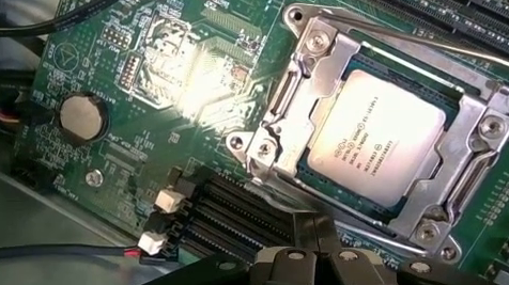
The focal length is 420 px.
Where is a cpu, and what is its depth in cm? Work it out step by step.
Position in the image: (376, 137)
Endpoints: (348, 188), (402, 88)
Apparent size = √((402 - 348)² + (188 - 88)²) = 114 px
Actual size ≈ 4.2 cm
Depth = focal length × actual size / apparent size = 420 × 4.2 / 114 = 15.5 cm
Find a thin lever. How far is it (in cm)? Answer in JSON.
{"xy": [496, 58], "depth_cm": 14.5}
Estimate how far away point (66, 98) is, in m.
0.18
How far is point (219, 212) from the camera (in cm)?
17.6
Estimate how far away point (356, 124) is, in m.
0.15
